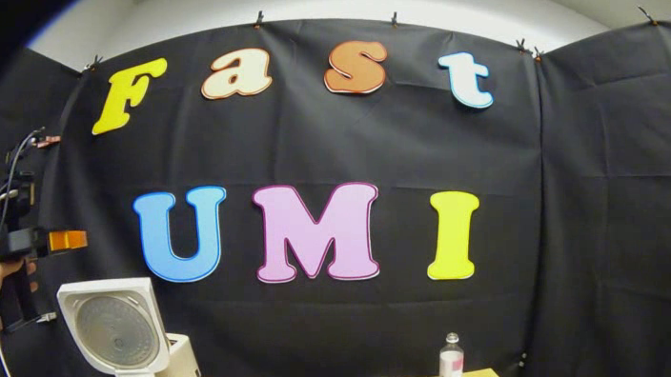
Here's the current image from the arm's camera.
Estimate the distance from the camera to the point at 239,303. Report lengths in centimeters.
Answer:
I'd estimate 84 cm.
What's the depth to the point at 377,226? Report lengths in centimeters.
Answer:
Maybe 88 cm.
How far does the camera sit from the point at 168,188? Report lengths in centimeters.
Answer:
Its depth is about 90 cm.
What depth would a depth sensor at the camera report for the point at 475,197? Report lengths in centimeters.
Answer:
Around 90 cm.
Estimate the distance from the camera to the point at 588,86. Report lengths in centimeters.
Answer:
The depth is 77 cm.
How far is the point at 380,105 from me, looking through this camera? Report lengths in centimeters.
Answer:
Close to 97 cm.
